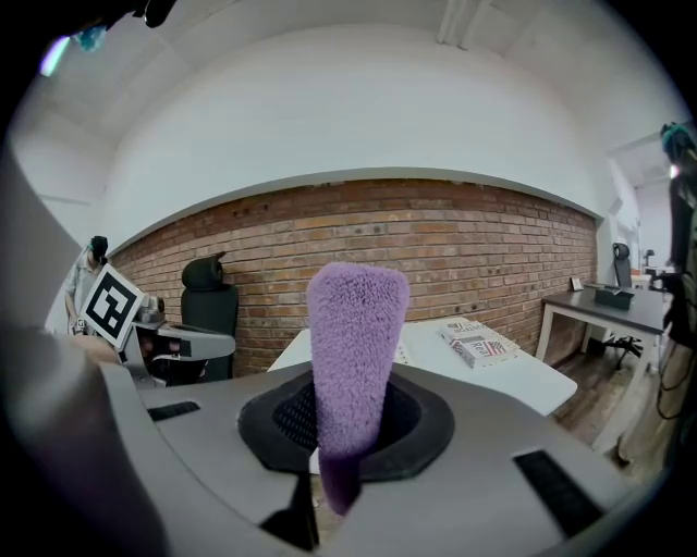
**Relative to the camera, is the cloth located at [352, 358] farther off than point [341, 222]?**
No.

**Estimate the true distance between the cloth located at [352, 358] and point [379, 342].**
Approximately 12 millimetres.

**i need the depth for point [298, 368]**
Approximately 80 millimetres.

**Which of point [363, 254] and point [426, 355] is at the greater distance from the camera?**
Point [363, 254].

